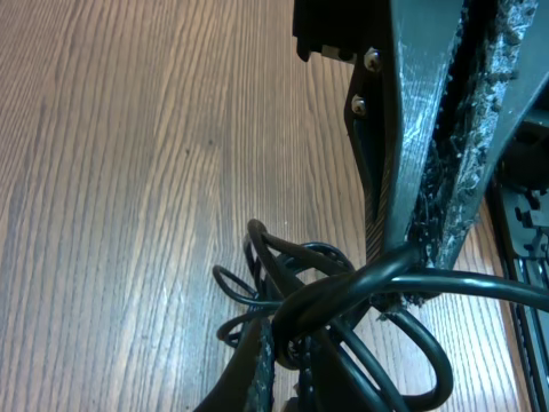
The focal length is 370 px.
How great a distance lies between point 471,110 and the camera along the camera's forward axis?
0.264 ft

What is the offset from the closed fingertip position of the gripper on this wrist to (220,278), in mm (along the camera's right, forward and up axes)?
(-54, 250, -33)

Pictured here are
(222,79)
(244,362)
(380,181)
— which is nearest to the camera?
(244,362)

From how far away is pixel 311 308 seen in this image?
0.273 feet

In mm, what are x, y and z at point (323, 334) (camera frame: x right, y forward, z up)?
(11, 82, -28)

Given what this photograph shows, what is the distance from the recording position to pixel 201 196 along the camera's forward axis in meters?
0.376

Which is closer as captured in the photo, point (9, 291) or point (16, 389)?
point (16, 389)

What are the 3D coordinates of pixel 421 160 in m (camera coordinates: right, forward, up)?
(0.033, 0.082, 0.010)

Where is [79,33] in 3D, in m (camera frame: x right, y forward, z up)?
(-0.226, 0.442, 0.200)

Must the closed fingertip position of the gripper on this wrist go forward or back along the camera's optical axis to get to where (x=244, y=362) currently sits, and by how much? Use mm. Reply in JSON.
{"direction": "back", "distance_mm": 25}

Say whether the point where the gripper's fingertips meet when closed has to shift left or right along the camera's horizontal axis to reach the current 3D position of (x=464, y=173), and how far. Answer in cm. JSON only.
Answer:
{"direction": "right", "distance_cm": 3.8}

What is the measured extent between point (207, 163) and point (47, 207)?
0.155m

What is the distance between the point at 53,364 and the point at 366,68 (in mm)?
334

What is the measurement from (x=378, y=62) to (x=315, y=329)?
7.6cm

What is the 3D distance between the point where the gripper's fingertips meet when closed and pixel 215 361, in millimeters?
251

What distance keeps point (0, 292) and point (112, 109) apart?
203 millimetres

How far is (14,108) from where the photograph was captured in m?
0.397

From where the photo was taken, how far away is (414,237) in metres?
0.084

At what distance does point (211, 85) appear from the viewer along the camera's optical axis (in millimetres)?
429

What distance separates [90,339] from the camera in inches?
12.55

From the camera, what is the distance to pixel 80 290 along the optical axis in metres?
0.333

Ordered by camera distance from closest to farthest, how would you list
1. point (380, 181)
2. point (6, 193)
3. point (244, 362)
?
point (244, 362) < point (380, 181) < point (6, 193)

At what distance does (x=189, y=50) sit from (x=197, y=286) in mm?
279

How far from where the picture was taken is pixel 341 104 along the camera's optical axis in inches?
17.09

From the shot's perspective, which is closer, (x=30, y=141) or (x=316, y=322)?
(x=316, y=322)

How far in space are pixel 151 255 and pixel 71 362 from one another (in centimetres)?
10.5

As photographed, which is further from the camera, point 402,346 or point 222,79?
point 222,79
